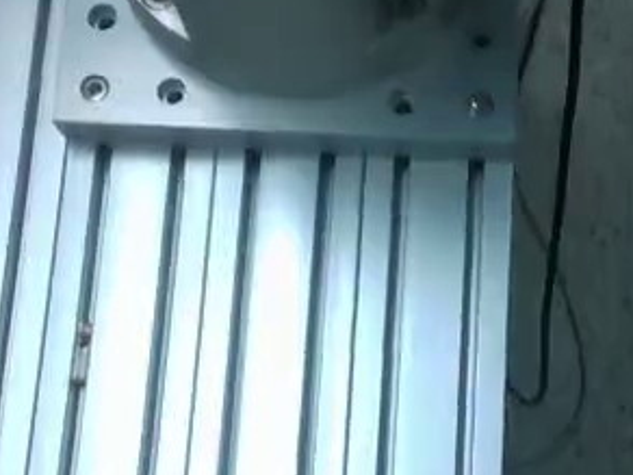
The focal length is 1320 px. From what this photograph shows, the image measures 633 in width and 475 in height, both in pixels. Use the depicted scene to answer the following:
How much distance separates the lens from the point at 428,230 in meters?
0.524

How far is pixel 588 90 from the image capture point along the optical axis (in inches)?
54.45

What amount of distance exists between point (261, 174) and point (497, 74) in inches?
4.04

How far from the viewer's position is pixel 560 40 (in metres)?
1.395

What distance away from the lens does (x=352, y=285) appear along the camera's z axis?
0.522 m

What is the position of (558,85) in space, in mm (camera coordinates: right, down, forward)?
(252, -159, 1379)

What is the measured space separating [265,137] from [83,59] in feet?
0.256

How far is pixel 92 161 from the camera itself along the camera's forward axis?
21.61 inches

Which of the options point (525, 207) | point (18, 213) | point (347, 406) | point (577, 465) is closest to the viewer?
point (347, 406)

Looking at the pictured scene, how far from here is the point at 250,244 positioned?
1.747 ft

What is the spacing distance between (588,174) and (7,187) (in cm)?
90.1

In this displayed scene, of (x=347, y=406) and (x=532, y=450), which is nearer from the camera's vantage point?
(x=347, y=406)

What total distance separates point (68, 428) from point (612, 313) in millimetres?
883

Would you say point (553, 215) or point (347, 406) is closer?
point (347, 406)

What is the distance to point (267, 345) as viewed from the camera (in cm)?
51.7

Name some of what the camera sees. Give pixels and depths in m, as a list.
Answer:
- ribbed aluminium platform [187,363]: 0.519 m

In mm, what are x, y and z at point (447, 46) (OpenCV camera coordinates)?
(52, -75, 524)

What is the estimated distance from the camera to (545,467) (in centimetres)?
126.9
